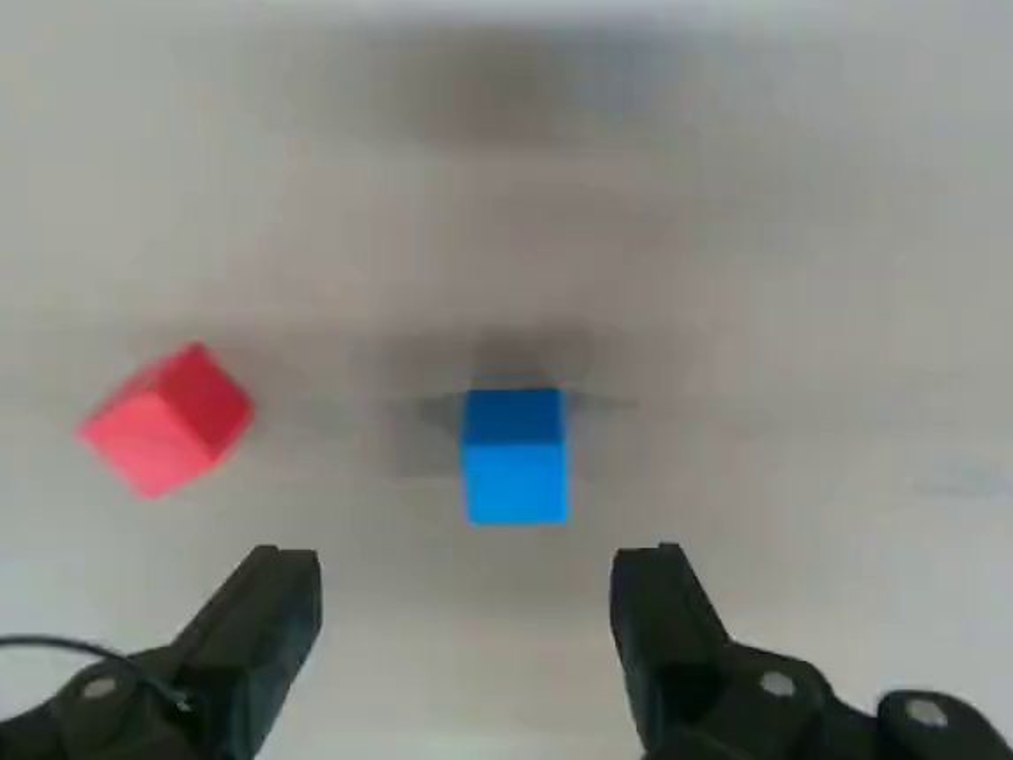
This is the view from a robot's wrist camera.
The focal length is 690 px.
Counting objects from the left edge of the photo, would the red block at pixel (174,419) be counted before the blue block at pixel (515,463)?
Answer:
Yes
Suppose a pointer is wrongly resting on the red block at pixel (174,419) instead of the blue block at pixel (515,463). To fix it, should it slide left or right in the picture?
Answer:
Right
